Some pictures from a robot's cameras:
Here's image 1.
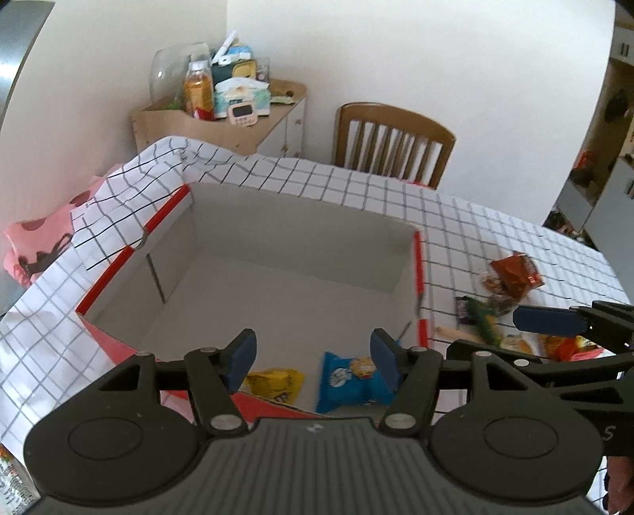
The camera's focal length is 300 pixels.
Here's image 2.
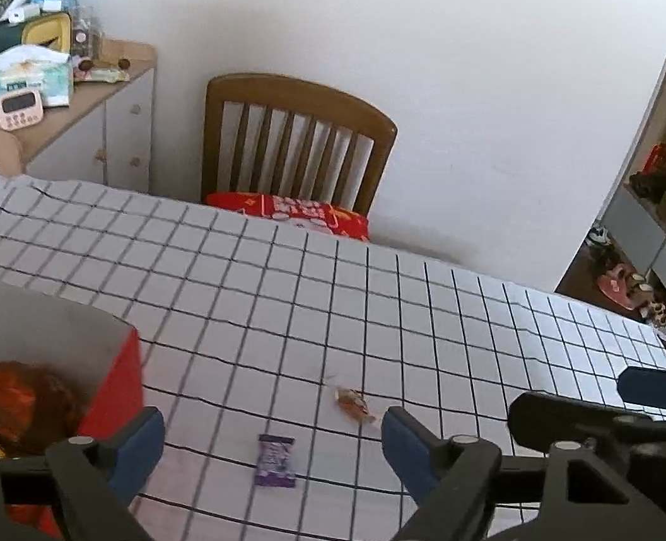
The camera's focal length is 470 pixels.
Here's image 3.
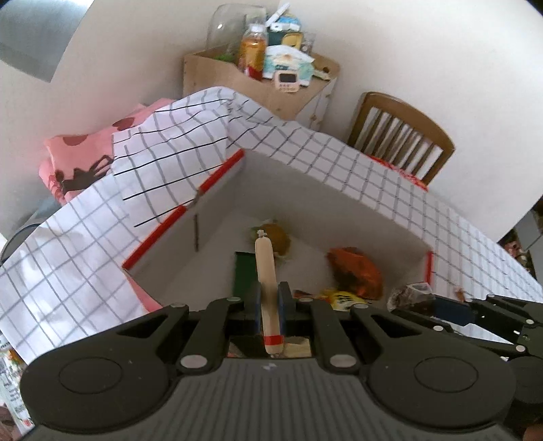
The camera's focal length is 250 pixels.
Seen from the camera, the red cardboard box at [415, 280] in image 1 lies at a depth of 10.3 in.
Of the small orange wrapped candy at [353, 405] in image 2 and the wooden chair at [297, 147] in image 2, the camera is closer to the small orange wrapped candy.
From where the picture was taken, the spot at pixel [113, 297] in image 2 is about 16.7 in away.
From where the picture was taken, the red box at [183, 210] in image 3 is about 9.3 in away.
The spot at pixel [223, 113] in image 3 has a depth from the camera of 18.5 in.
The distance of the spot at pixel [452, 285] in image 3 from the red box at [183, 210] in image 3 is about 18.5 in.
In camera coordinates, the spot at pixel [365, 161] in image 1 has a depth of 46.1 in.
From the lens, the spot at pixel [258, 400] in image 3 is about 1.8 in away.
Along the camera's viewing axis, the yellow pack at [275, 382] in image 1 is 9.6 in out.
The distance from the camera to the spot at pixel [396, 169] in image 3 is 35.0 in.
